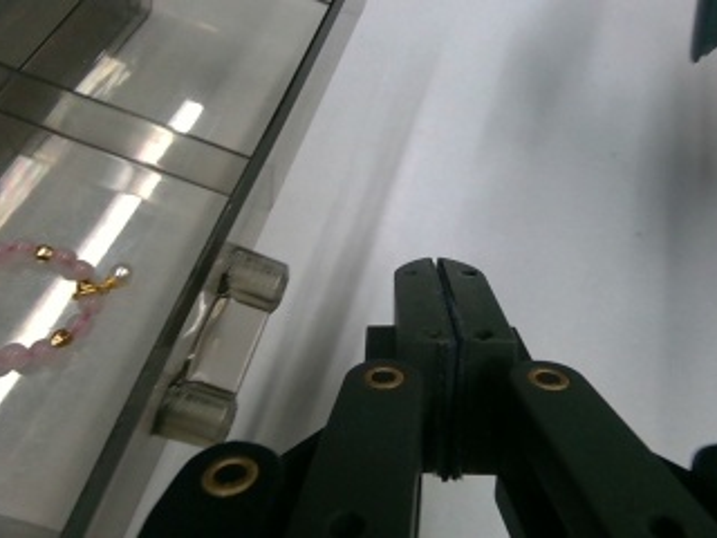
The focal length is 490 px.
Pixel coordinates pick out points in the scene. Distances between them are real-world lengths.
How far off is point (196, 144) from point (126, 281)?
0.160ft

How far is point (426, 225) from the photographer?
15.2 centimetres

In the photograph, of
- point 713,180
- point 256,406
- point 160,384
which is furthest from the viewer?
point 713,180

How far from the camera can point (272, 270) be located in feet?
0.306

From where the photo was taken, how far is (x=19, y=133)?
0.141 metres

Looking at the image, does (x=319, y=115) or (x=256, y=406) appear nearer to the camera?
(x=256, y=406)

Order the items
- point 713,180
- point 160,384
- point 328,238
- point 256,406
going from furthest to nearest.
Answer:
point 713,180 > point 328,238 > point 256,406 > point 160,384

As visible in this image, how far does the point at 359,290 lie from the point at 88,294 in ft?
0.238

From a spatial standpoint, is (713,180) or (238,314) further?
(713,180)

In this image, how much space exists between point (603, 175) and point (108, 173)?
16.3 centimetres

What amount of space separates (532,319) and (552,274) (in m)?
0.017

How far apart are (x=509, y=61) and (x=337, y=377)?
13.9 centimetres

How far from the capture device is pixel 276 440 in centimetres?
12.3

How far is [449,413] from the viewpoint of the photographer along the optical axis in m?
0.071

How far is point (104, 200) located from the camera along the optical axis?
0.146 metres

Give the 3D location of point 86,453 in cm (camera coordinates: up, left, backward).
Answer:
(-4.4, 6.4, -11.9)

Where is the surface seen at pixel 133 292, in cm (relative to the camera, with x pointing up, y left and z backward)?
(-0.6, 6.1, -13.6)

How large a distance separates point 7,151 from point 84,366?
6.5cm

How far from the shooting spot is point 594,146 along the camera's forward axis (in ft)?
0.565

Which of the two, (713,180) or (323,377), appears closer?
(323,377)

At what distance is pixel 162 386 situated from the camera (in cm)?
7.9

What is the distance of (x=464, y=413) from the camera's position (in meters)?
0.071

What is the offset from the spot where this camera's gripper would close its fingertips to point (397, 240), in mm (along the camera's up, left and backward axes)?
(16, 5, -37)

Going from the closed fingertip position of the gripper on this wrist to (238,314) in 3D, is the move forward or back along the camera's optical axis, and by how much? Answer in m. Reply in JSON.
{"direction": "back", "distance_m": 0.020}

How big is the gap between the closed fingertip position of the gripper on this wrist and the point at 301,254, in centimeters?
4.8

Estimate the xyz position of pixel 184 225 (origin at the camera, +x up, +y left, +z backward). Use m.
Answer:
(0.013, 0.050, -0.145)

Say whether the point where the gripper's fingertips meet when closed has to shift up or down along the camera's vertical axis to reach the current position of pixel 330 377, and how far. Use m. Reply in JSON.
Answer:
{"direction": "down", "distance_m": 0.021}
